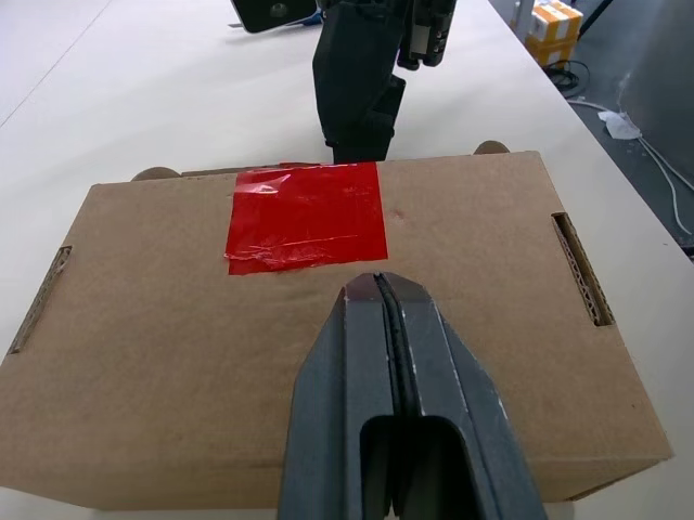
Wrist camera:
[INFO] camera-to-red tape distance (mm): 122
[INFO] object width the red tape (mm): 43
